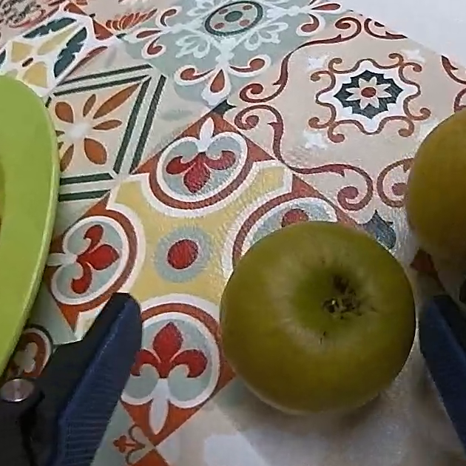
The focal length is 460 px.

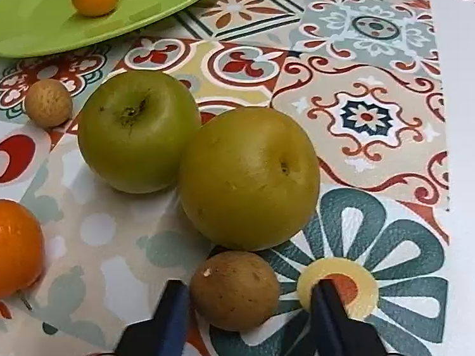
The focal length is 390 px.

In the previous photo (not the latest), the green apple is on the right.
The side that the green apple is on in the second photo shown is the left.
